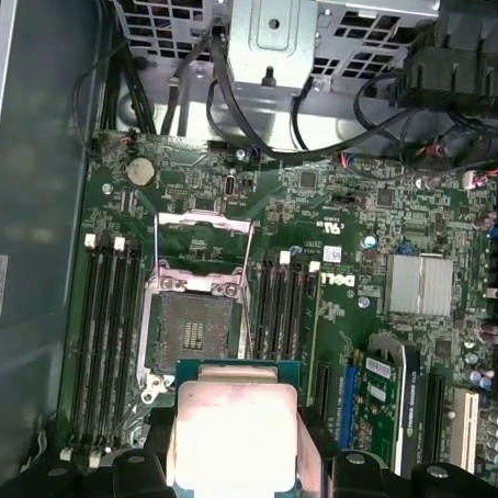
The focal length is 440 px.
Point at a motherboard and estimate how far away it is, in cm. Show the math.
Position in the image: (212, 256)
Edges: (70, 296), (492, 315)
Apparent size = sqrt((492 - 70)^2 + (315 - 296)^2) = 422 px
Real size: about 30.8 cm
Depth = focal length * real size / apparent size = 440 * 30.8 / 422 = 32.1 cm
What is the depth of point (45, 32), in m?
0.23
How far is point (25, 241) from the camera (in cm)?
23.2
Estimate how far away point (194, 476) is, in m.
0.15
